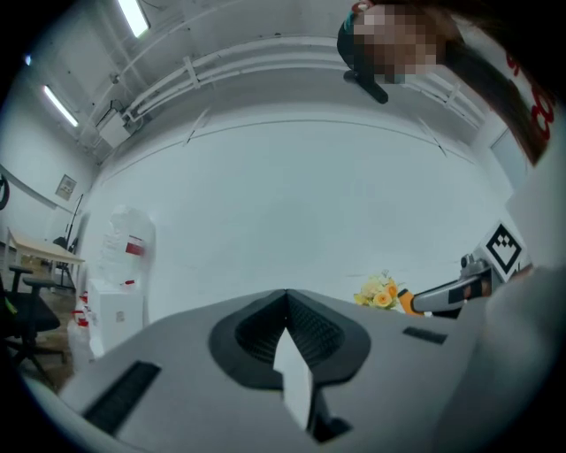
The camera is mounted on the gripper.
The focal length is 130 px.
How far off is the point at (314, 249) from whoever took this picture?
53.8 centimetres
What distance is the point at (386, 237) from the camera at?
51.7 centimetres
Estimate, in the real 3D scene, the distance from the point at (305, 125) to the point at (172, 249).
115.9 centimetres
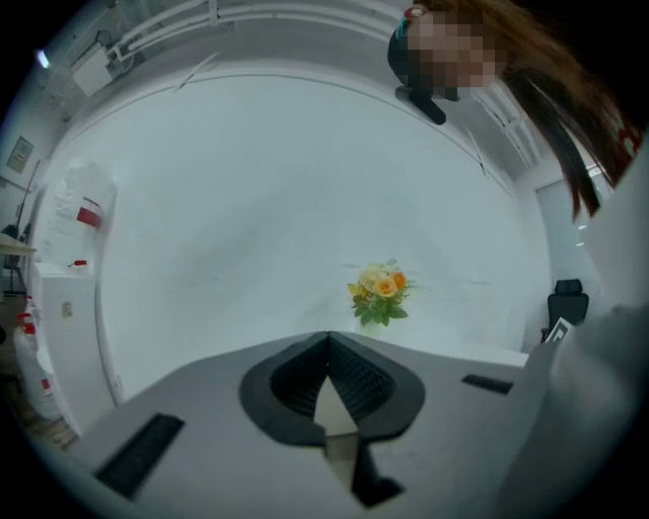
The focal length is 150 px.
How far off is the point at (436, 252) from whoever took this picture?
59.1 centimetres
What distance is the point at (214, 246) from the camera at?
41.8 centimetres
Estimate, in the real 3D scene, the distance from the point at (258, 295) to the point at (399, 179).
71.4 centimetres
